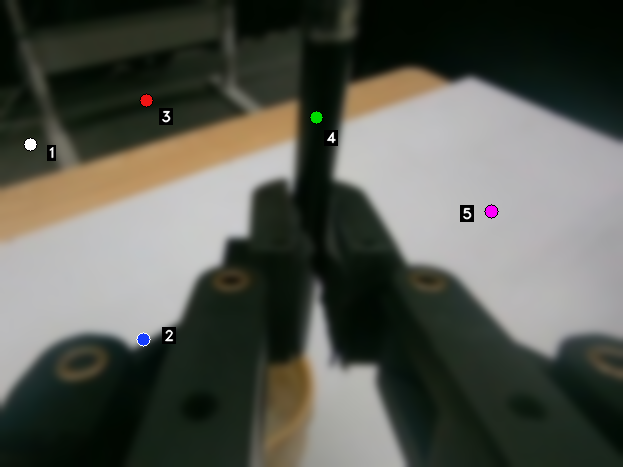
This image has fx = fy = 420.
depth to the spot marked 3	1.76 m
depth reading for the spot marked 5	0.40 m
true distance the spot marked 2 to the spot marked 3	1.74 m
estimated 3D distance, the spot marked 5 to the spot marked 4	0.35 m
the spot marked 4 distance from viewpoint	0.09 m
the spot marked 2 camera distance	0.26 m
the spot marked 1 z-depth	1.48 m
